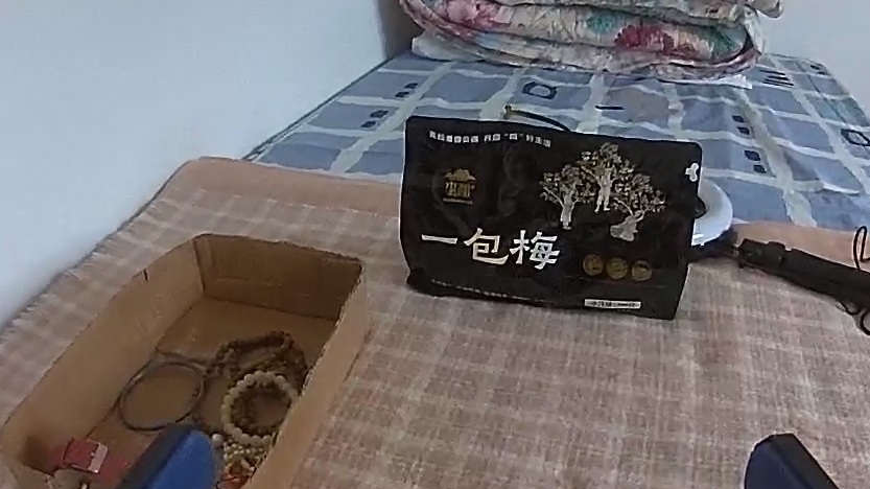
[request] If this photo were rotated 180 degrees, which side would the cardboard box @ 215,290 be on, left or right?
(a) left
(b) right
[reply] b
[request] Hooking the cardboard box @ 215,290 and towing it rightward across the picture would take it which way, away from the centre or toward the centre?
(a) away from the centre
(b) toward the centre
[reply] b
